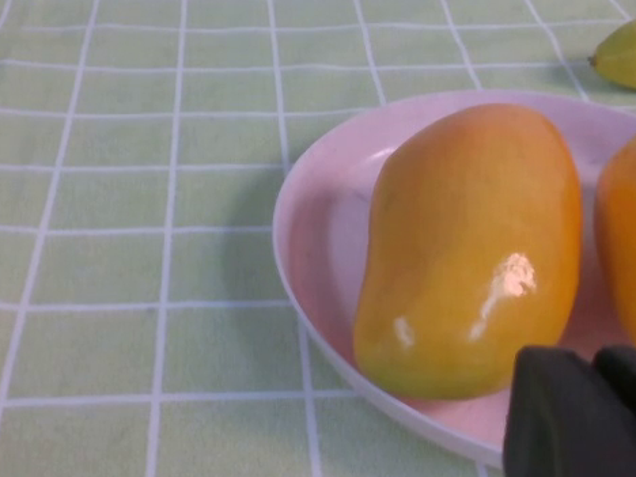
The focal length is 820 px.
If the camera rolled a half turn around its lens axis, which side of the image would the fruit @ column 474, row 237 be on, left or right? Left.
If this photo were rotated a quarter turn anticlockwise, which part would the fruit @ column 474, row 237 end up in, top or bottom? Top.
